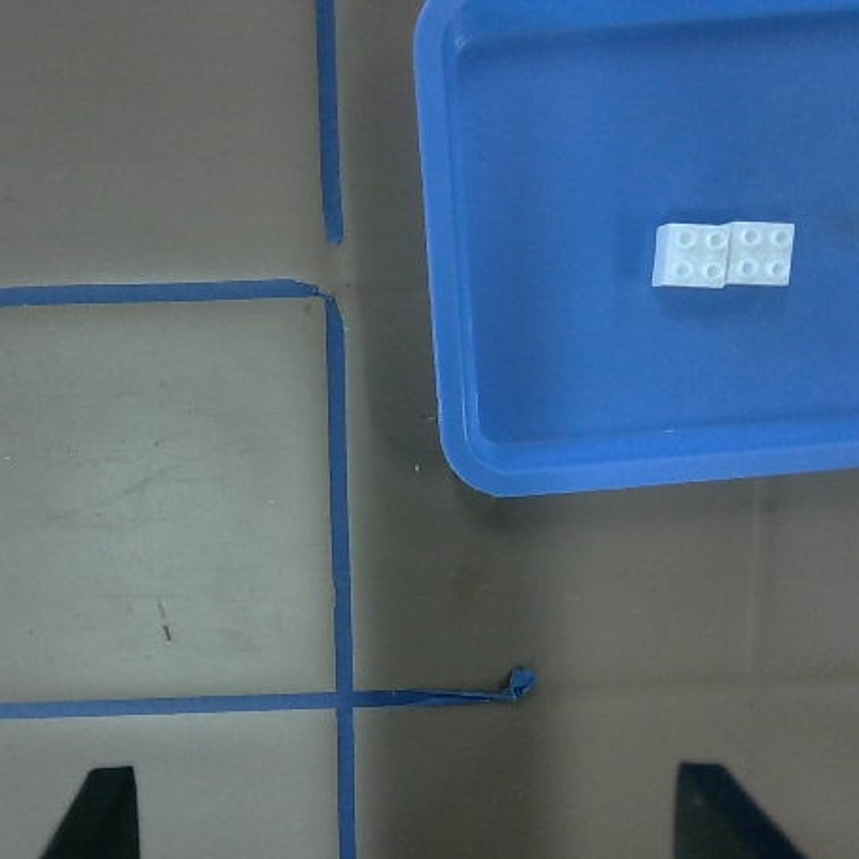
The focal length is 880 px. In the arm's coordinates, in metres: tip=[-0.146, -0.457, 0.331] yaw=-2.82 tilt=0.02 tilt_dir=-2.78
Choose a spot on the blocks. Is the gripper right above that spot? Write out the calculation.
Blocks: at (723, 255)
Where the gripper would land: (358, 492)
Offset right in the picture ≈ 0.192 m
Offset up in the picture ≈ 0.127 m
Picture right, in the arm's axes = (cos(yaw), sin(yaw)) = (cos(-2.82), sin(-2.82)) = (-0.949, -0.316)
Picture up, in the arm's axes = (-sin(yaw), cos(yaw)) = (0.316, -0.949)
Move = offset right · picture right + offset up · picture up = 0.192 · (-0.949, -0.316) + 0.127 · (0.316, -0.949) = (-0.142, -0.181) m
Target = tip + move = (-0.146, -0.457) + (-0.142, -0.181) = (-0.288, -0.638) m
Length of the move = √((-0.142)² + (-0.181)²) = 0.230 m
Lined up (within 0.02 m)? 0.230 ≥ 0.02, so no
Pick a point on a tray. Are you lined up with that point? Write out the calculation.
Tray: at (584, 382)
Where the gripper would land: (358, 492)
Offset right in the picture ≈ 0.127 m
Offset up in the picture ≈ 0.061 m
Picture right, in the arm's axes = (cos(yaw), sin(yaw)) = (cos(-2.82), sin(-2.82)) = (-0.949, -0.316)
Picture up, in the arm's axes = (-sin(yaw), cos(yaw)) = (0.316, -0.949)
Move = offset right · picture right + offset up · picture up = 0.127 · (-0.949, -0.316) + 0.061 · (0.316, -0.949) = (-0.101, -0.098) m
Target = tip + move = (-0.146, -0.457) + (-0.101, -0.098) = (-0.247, -0.555) m
Length of the move = √((-0.101)² + (-0.098)²) = 0.141 m
Lined up (within 0.02 m)? 0.141 ≥ 0.02, so no
